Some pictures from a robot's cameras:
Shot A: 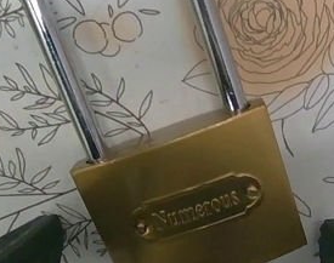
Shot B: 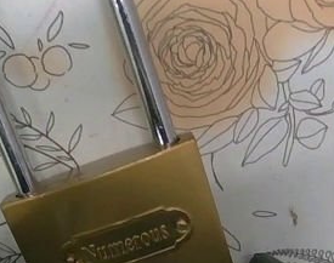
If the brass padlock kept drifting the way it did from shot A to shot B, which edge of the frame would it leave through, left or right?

left

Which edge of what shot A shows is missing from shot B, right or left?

left

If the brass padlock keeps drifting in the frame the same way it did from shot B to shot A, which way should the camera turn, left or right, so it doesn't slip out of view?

right

